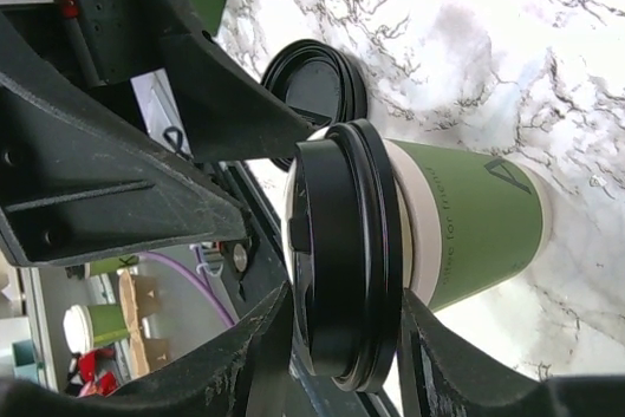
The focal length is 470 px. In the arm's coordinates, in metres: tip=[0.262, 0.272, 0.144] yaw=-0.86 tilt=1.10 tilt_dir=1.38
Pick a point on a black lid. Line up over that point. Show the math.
Black lid: pixel (344, 223)
Spot straight below the gripper: (343, 296)
Error right in the image ≈ 0.000 m
Error up in the image ≈ 0.023 m
Image right, in the arm's axes = (cos(yaw), sin(yaw)) = (cos(-0.86), sin(-0.86)) = (0.652, -0.758)
Image up, in the arm's axes = (-sin(yaw), cos(yaw)) = (0.758, 0.652)
Move = error right · image right + error up · image up = 0.000 · (0.652, -0.758) + 0.023 · (0.758, 0.652) = (0.017, 0.015) m
Target = tip + move = (0.262, 0.272) + (0.017, 0.015) = (0.279, 0.287) m
Length of the move = √(0.017² + 0.015²) = 0.023 m
Lined up to begin with (within 0.02 m)? 0.023 ≥ 0.02, so no
